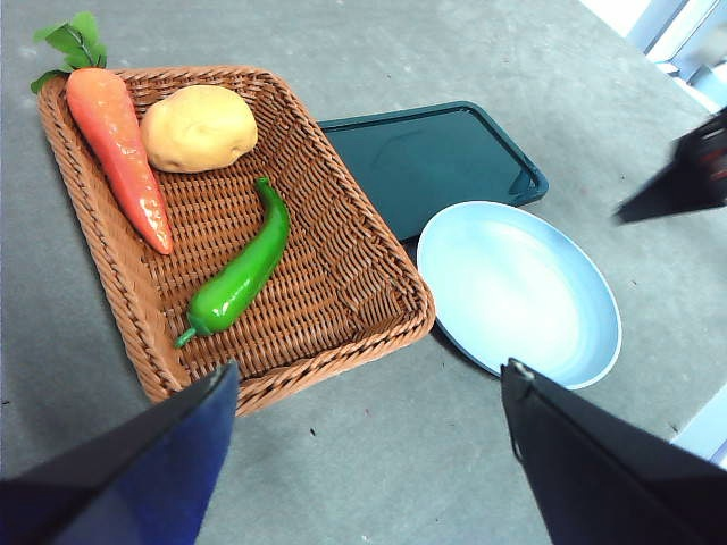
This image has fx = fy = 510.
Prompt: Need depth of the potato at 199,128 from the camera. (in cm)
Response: ~39.2 cm

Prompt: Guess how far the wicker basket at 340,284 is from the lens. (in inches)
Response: ~16.2 in

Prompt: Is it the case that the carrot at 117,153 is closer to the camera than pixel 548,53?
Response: yes

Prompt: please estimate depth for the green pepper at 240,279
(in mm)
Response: ~353 mm

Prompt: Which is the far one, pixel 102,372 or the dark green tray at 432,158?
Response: the dark green tray at 432,158

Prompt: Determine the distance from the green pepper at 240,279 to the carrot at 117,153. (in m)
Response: ~0.125 m

